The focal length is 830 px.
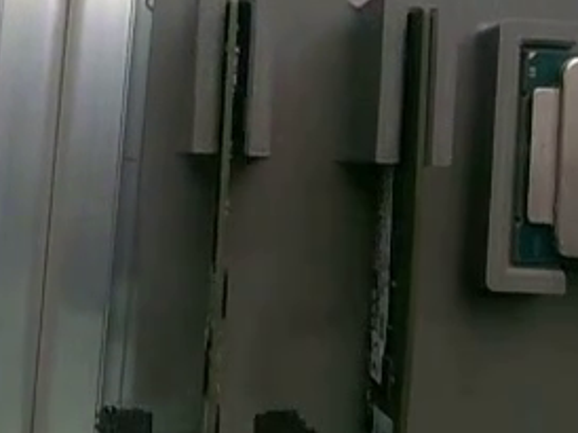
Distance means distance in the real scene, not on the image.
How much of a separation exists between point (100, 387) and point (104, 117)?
0.206 ft

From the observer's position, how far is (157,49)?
0.183m

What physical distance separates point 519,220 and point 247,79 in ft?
0.221

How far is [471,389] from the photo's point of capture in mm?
196

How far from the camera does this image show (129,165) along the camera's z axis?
189mm

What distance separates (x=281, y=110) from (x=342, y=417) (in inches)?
2.75

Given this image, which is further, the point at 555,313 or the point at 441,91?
the point at 555,313

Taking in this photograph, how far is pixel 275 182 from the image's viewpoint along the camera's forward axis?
18.7 cm

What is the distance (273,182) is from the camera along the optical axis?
7.35 inches

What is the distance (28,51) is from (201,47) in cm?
4.6

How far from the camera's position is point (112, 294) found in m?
0.191

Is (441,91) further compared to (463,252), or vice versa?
(463,252)

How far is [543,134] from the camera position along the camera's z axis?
0.603ft

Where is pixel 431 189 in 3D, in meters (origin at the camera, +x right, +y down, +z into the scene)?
(0.031, -0.006, 0.192)

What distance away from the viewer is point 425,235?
192 mm

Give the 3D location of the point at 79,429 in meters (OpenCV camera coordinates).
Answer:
(-0.049, 0.050, 0.191)

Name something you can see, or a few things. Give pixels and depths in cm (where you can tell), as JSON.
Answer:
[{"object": "ram", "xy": [226, 210]}, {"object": "grey holder", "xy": [309, 292], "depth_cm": 18.9}]
